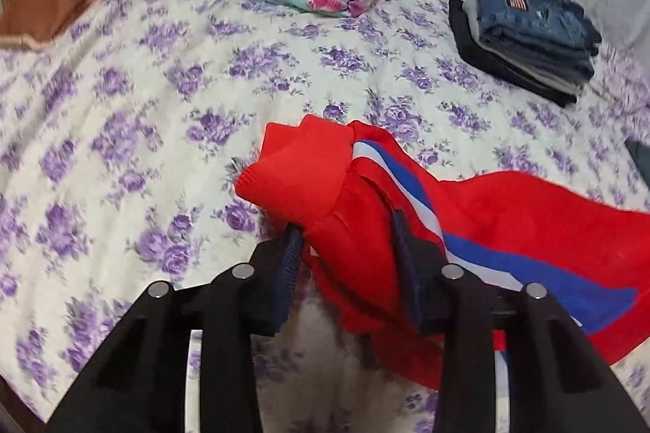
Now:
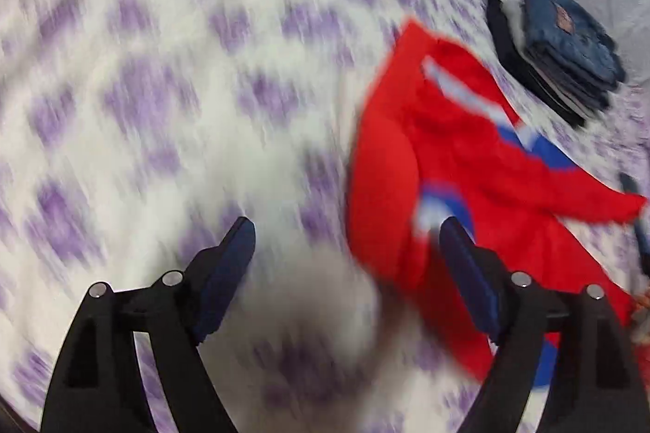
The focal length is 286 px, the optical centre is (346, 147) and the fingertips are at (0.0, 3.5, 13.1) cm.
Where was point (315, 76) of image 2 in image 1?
[254, 104]
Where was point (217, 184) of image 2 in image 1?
[171, 197]
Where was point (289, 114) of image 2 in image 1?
[229, 137]
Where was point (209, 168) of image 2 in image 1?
[165, 186]
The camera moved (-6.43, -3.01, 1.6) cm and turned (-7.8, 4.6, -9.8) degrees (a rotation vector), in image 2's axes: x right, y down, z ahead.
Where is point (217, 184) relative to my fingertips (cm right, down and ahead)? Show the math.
Same point in image 1: (171, 197)
Lens distortion: too large to triangulate
Estimated depth ≈ 13.9 cm
Right of the camera ≈ -6.8 cm
Down from the camera ≈ 1.9 cm
From the fingertips = (right, down, depth) - fingertips = (-6.8, 1.9, 13.9) - (0.0, 3.5, 13.1) = (-6.8, -1.6, 0.8) cm
Between the fingers? no
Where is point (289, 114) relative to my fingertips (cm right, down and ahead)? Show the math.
Same point in image 1: (229, 137)
Lens distortion: too large to triangulate
Estimated depth ≈ 17.7 cm
Right of the camera = (x - centre x) × depth / focal length = (289 - 346) × 17.7 / 286 = -3.5 cm
Down from the camera = (y - centre y) × depth / focal length = (114 - 147) × 17.7 / 286 = -2.0 cm
From the fingertips = (right, down, depth) - fingertips = (-3.5, -2.0, 17.7) - (0.0, 3.5, 13.1) = (-3.5, -5.5, 4.6) cm
Between the fingers? no
